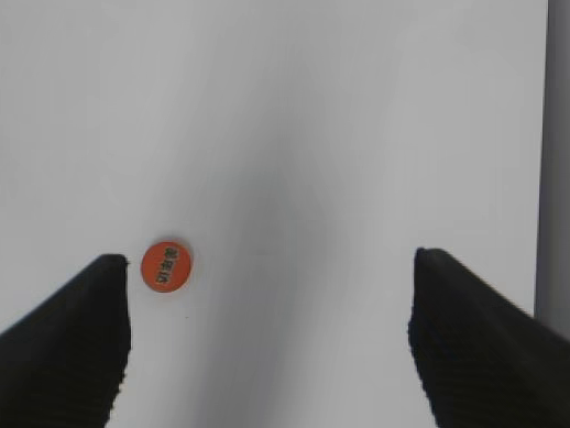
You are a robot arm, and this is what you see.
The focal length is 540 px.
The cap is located nineteen centimetres from the end effector's fingertips.
